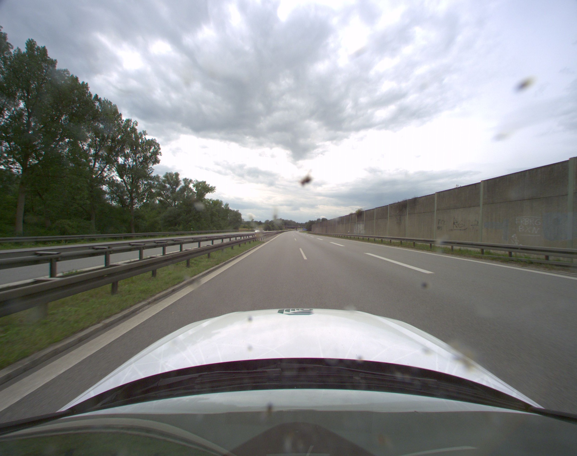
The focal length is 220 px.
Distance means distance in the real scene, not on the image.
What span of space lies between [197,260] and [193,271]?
2.14 metres

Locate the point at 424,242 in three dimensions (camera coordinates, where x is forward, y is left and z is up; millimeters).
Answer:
(15046, -9201, -1069)

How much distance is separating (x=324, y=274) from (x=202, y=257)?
19.1 ft

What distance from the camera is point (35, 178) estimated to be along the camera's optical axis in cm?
3242

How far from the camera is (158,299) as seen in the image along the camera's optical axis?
471 centimetres

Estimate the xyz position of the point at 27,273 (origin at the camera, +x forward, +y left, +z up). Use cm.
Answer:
(615, 756, -130)

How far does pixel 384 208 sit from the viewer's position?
84.8ft

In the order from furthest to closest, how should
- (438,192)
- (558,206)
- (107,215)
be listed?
(107,215), (438,192), (558,206)

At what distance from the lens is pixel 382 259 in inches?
411

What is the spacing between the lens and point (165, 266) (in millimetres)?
5804

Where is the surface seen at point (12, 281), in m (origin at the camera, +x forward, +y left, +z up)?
(5.19, 6.72, -1.30)

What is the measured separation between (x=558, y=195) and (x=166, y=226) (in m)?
84.7

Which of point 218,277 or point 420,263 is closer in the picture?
point 218,277

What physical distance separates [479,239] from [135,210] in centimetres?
6955

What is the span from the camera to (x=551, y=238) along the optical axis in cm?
925

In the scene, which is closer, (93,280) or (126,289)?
(93,280)

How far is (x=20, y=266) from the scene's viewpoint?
4.40 metres

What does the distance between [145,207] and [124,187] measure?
6.92 metres

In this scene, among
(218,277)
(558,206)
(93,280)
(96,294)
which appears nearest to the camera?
(93,280)

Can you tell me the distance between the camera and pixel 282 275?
7132 millimetres

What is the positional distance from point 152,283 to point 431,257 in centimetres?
1217

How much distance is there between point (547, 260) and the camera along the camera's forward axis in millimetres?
8333

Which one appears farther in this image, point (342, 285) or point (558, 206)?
point (558, 206)
